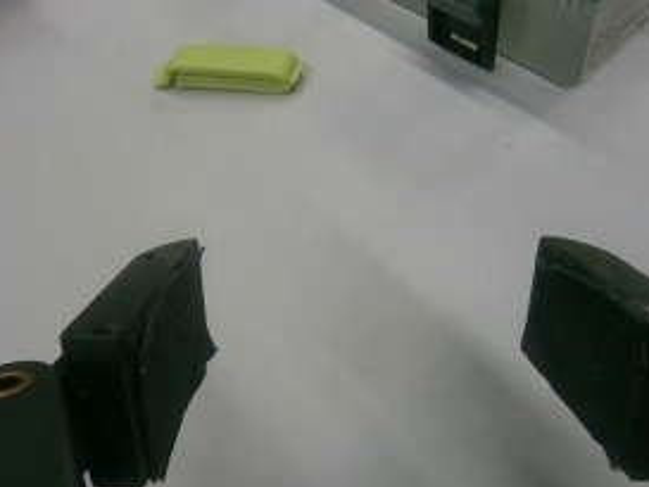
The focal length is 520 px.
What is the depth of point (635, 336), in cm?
7.1
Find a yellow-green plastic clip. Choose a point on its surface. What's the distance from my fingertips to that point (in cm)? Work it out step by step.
Where the fingertips would meet: pixel (370, 314), depth ≈ 11.2 cm
Yellow-green plastic clip: pixel (231, 67), depth ≈ 19.2 cm
Ahead = object depth - fingertip depth = 19.2 - 11.2 = 8.0 cm
Right of the fingertips ≈ -4.5 cm
Down from the fingertips ≈ -8.7 cm
Total distance = √(ahead² + right² + down²) = √(8.0² + (-4.5)² + (-8.7)²) = 12.6 cm
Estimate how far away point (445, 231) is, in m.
0.150
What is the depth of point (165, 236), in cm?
17.7
